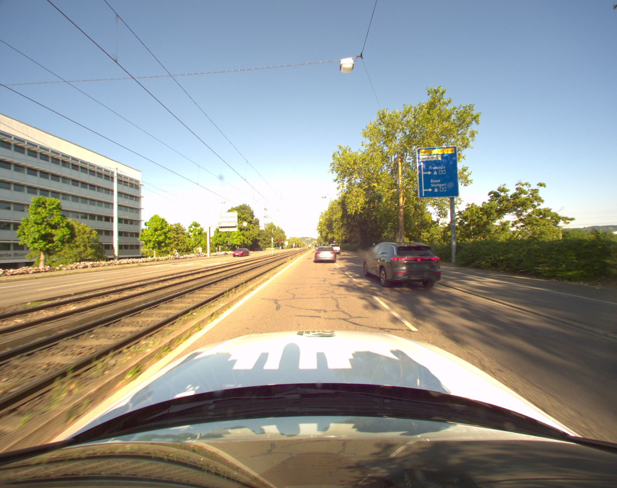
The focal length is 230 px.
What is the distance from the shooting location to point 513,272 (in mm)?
10691

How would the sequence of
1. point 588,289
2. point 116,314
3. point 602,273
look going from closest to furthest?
point 116,314 < point 588,289 < point 602,273

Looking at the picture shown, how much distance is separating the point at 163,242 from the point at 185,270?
19298 millimetres

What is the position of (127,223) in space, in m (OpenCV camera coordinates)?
(-50.56, -5.24, 63.12)

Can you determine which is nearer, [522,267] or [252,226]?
[522,267]

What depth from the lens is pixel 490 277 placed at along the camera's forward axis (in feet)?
32.3

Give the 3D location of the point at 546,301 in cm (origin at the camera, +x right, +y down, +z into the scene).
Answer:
(595, 148, 587)

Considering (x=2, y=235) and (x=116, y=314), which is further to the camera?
(x=2, y=235)

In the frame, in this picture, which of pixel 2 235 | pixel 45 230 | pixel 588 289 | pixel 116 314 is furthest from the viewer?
pixel 2 235

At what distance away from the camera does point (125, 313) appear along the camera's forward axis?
226 inches

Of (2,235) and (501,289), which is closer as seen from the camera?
(501,289)

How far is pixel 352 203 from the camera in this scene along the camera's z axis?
26802mm

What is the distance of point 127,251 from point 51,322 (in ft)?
237

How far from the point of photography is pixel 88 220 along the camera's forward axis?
2069 inches

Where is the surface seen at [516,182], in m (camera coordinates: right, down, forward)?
(18.04, -5.23, 20.40)

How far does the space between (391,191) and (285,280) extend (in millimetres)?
22216

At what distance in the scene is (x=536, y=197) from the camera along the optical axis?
19371mm

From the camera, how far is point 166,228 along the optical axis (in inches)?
1343

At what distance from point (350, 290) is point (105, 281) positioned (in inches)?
549

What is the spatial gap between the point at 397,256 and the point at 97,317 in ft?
27.0

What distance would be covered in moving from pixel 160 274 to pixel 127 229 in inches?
2442

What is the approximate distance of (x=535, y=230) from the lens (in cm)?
1813

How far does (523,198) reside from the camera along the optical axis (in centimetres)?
1863
